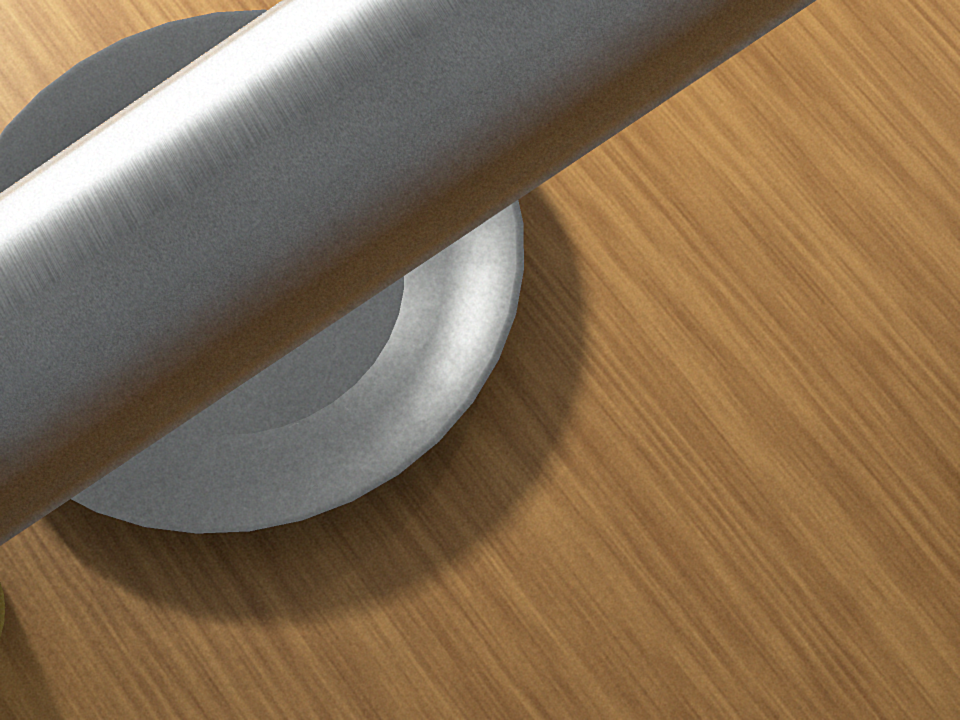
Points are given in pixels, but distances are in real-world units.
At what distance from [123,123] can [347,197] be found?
4.9cm

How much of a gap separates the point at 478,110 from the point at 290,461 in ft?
1.488

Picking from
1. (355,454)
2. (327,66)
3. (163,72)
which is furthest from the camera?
(163,72)

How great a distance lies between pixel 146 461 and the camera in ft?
3.170

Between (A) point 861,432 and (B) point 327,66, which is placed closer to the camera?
(B) point 327,66

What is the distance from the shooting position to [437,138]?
0.522 m

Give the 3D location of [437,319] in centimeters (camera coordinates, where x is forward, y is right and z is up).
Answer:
(98.1, -1.5, 1.4)

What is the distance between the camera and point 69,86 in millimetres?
1022

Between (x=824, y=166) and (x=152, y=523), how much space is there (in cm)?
27.8

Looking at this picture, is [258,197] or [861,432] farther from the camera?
[861,432]

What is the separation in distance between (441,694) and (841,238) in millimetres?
222

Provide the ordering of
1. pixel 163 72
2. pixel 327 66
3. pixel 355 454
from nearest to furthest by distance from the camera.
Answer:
1. pixel 327 66
2. pixel 355 454
3. pixel 163 72

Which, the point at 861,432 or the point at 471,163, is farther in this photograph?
the point at 861,432

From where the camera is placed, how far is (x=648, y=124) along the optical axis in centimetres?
101.9

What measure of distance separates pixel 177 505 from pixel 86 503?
0.031 metres

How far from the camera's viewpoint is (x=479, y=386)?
95.4cm

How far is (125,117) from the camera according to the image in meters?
0.539

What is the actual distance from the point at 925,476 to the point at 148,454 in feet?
0.894

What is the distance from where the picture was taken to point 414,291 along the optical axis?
992 mm

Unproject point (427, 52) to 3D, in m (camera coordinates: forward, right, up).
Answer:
(0.518, -0.010, 0.058)

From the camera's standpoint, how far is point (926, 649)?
924 mm

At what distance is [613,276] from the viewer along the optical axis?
994 mm

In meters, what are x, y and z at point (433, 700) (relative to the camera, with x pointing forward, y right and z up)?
(0.931, -0.016, -0.116)
